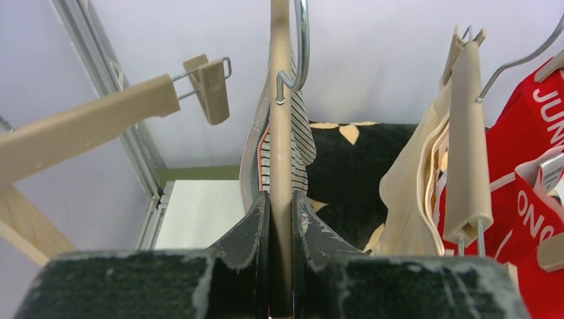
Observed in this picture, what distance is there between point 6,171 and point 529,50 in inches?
32.49

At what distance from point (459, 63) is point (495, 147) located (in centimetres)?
15.8

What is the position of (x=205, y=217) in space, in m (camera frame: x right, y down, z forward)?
(-0.193, 0.136, 0.682)

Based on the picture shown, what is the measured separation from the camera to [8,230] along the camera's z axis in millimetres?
197

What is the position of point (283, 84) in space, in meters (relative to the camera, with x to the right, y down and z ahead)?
(-0.001, -0.036, 0.139)

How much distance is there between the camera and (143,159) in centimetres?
68.0

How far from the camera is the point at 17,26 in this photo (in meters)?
0.373

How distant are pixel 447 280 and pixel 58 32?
0.590m

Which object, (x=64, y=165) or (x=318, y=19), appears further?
(x=318, y=19)

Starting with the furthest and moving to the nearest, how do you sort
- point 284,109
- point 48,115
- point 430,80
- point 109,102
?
1. point 430,80
2. point 48,115
3. point 109,102
4. point 284,109

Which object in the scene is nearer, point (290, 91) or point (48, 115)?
point (290, 91)

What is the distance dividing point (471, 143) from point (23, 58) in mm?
522

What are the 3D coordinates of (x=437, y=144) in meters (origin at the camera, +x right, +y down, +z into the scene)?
(0.121, -0.013, 0.228)

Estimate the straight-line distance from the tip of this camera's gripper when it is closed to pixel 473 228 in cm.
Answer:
9.8

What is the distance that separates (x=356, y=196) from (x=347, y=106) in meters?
0.253

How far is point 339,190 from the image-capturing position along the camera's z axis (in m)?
0.523

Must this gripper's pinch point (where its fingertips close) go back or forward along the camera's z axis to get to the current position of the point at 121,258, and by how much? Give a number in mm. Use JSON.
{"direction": "back", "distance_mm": 114}

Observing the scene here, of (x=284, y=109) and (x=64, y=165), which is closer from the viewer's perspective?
(x=284, y=109)

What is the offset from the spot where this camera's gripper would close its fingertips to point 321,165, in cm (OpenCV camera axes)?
(6.9, -0.9, 39.9)

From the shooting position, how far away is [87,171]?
0.509m

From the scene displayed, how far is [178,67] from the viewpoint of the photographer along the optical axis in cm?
57.8

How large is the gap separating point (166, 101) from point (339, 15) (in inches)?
16.84

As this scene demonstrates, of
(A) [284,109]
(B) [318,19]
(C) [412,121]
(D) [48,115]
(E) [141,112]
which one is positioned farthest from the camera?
(C) [412,121]

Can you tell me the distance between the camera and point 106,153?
0.563 meters

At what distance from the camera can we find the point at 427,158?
0.753 ft

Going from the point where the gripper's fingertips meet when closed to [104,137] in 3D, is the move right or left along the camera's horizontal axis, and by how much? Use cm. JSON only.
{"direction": "left", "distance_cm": 12.1}

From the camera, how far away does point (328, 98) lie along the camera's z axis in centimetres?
66.3
